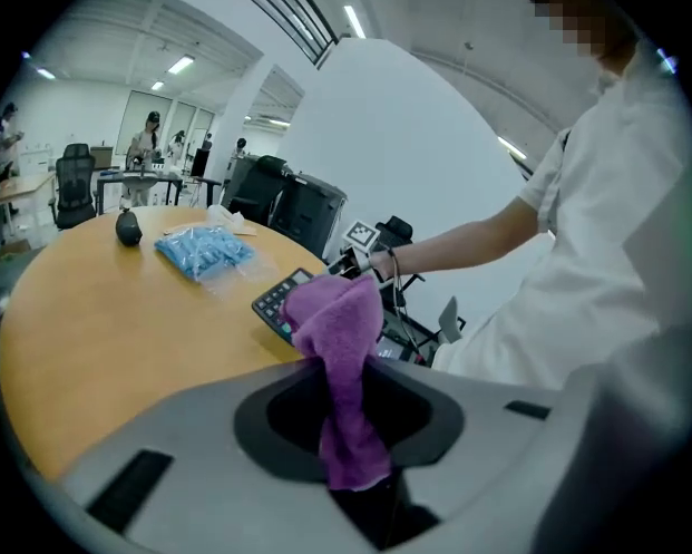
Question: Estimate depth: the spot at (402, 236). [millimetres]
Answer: Roughly 1862mm from the viewpoint.

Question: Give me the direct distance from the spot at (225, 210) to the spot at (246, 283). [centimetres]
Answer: Best guess: 38.2cm.

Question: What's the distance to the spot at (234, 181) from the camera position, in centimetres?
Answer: 156.5cm.

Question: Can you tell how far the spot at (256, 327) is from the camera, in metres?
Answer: Its depth is about 0.319m.

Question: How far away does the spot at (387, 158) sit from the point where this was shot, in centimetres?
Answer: The depth is 174.7cm.

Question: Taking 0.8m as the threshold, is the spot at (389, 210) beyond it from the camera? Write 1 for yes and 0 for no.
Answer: 1

